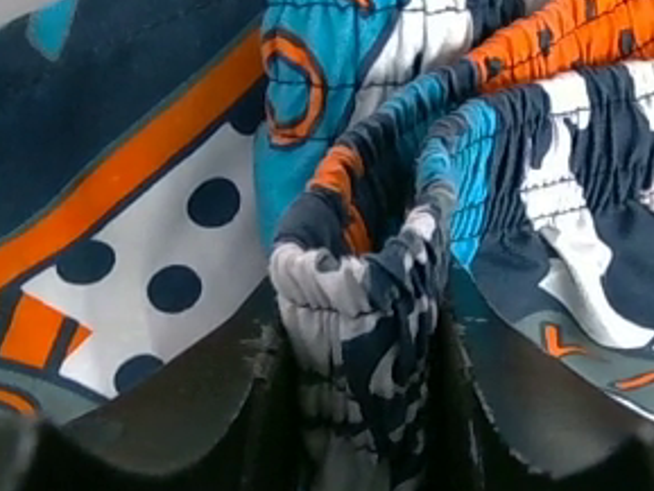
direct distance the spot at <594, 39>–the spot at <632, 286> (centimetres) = 4.5
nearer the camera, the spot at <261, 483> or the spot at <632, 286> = spot at <261, 483>
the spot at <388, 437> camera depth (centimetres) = 12.0
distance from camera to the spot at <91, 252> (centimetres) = 16.1
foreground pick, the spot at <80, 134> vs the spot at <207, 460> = spot at <207, 460>
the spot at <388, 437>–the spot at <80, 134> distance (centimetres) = 7.5
